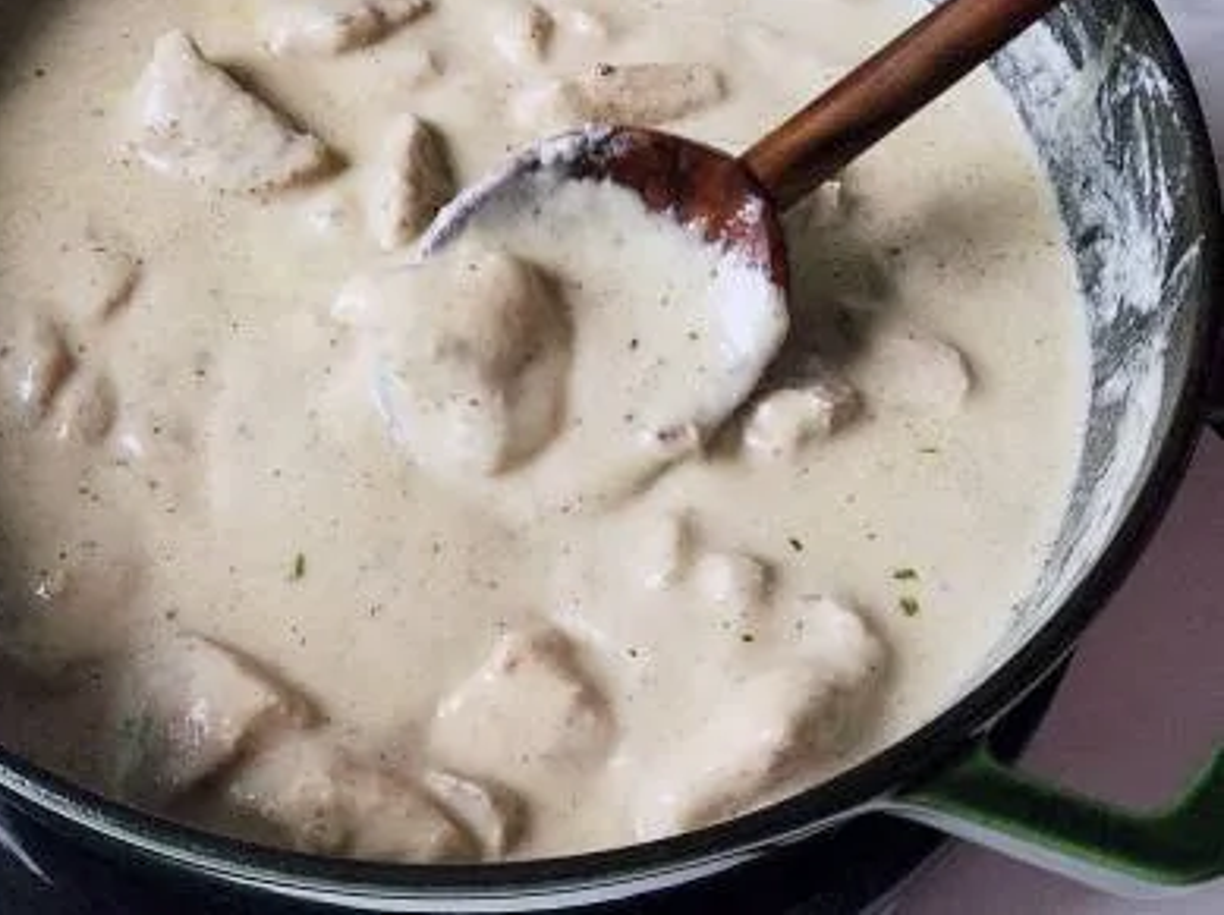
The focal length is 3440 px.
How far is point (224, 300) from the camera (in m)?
0.692
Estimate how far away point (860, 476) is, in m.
0.667
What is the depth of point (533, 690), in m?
0.627
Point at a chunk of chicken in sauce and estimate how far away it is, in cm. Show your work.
Position in the image: (344, 806)
Opposite edges: (231, 775), (473, 847)
Size in pixels = √((473 − 231)² + (847 − 775)²) = 252 px
True size ≈ 4.5 cm
Distance = focal length × true size / size in pixels = 3440 × 4.5 / 252 = 61.4 cm
